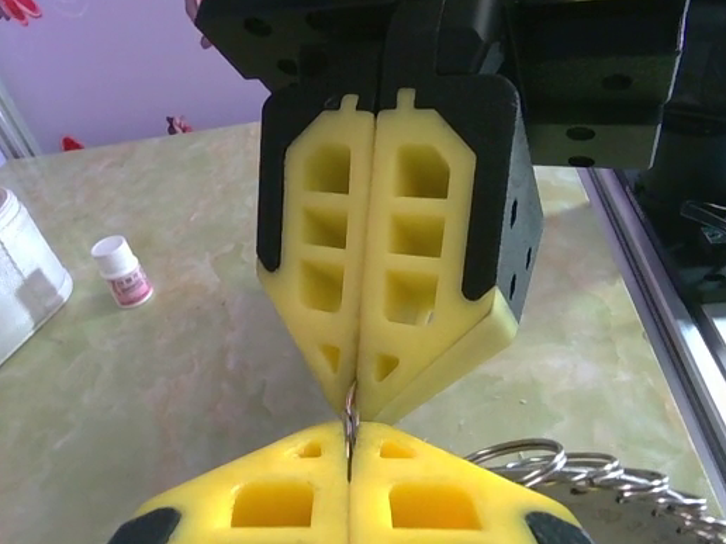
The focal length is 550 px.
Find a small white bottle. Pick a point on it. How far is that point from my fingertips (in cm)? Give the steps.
Where the fingertips would meet: pixel (349, 418), depth ~ 9.5 cm
Small white bottle: pixel (116, 260), depth ~ 39.9 cm
Forward = object depth - fingertip depth = 39.9 - 9.5 = 30.4 cm
Right of the fingertips ~ -16.6 cm
Down from the fingertips ~ -1.9 cm
Straight-line distance = sqrt(forward**2 + right**2 + down**2) = sqrt(30.4**2 + (-16.6)**2 + (-1.9)**2) = 34.7 cm
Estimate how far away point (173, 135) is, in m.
0.700
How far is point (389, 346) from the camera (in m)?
0.105
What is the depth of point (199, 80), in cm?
71.5
